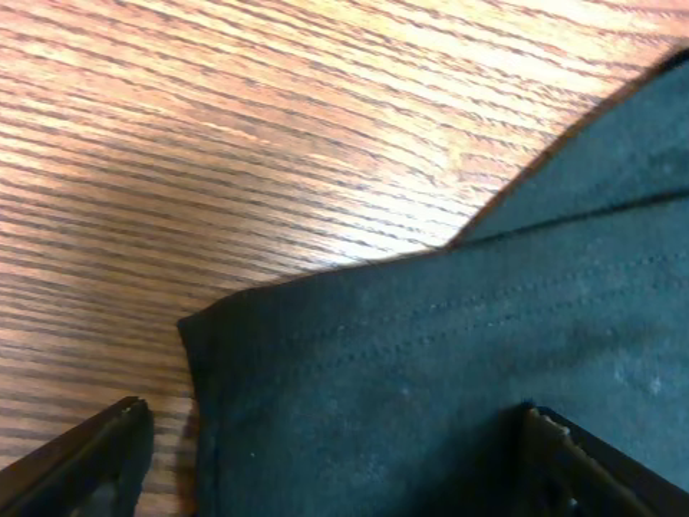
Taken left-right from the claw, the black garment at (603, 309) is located 0.063 metres to the right.
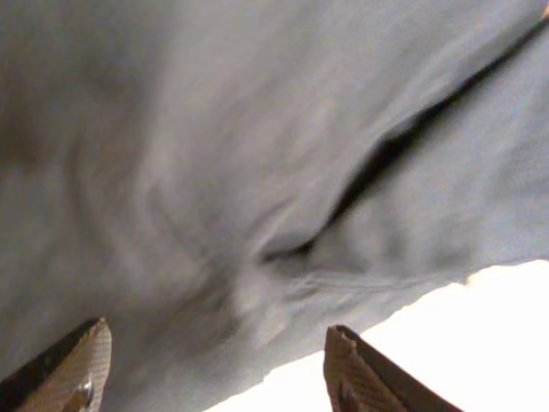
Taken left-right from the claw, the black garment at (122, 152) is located 0.041 metres to the left.
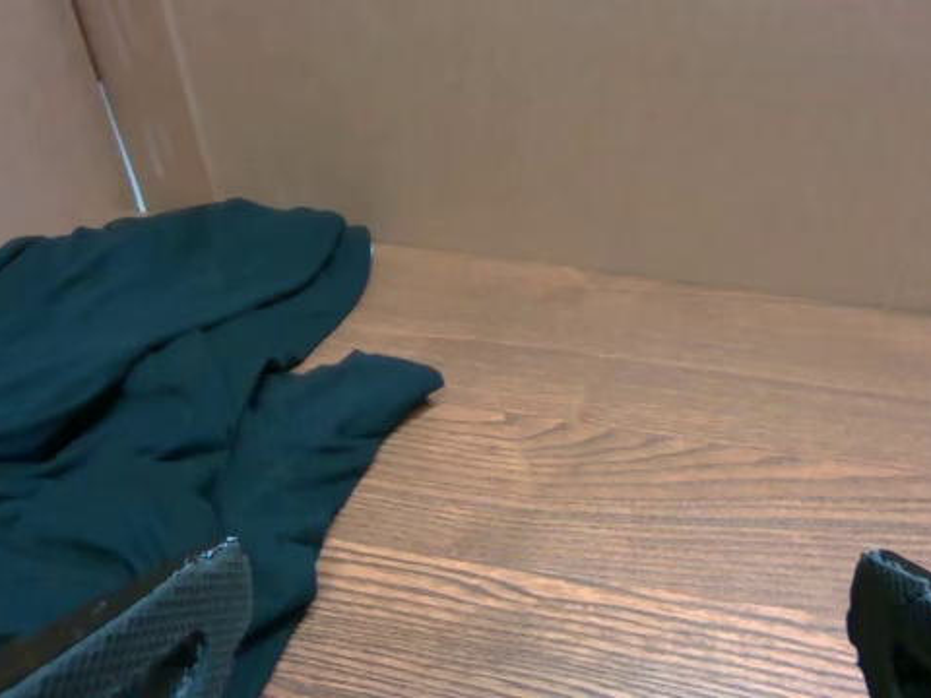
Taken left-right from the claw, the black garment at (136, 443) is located 0.214 metres to the left.
